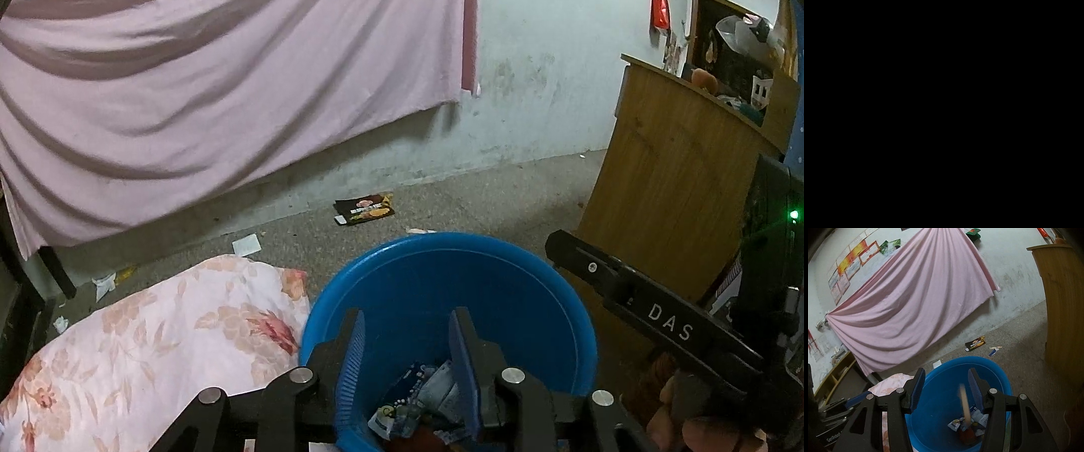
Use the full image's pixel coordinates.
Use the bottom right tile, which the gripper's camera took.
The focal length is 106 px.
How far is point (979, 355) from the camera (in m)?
0.937
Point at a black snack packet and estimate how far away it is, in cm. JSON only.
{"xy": [975, 344], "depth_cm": 108.9}
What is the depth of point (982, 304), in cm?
98.8
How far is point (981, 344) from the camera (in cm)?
104.4
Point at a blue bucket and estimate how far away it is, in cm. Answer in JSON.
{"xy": [939, 417], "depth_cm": 29.4}
